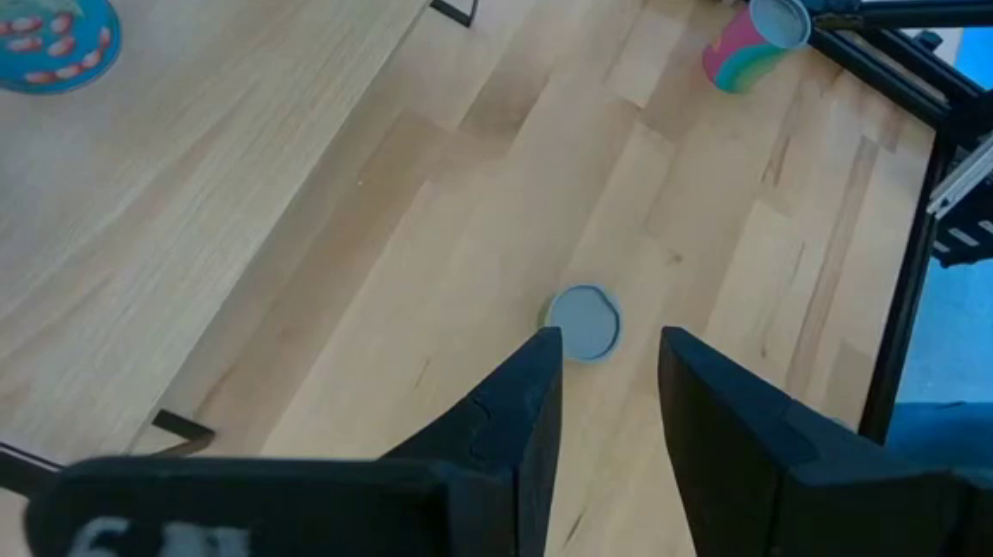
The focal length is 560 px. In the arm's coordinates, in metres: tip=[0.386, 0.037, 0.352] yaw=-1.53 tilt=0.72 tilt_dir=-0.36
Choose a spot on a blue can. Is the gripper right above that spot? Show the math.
Blue can: pixel (59, 21)
Where the gripper would land: (419, 409)
Offset right in the image ≈ -0.190 m
Offset up in the image ≈ 0.159 m
Image right, in the arm's axes = (cos(yaw), sin(yaw)) = (cos(-1.53), sin(-1.53)) = (0.041, -0.999)
Image up, in the arm's axes = (-sin(yaw), cos(yaw)) = (0.999, 0.041)
Move = offset right * image right + offset up * image up = -0.190 * (0.041, -0.999) + 0.159 * (0.999, 0.041) = (0.151, 0.196) m
New position = tip + move = (0.386, 0.037) + (0.151, 0.196) = (0.537, 0.233) m
Distance to move = sqrt(0.151^2 + 0.196^2) = 0.247 m
Lined up (within 0.02 m)? 0.247 >= 0.02, so no
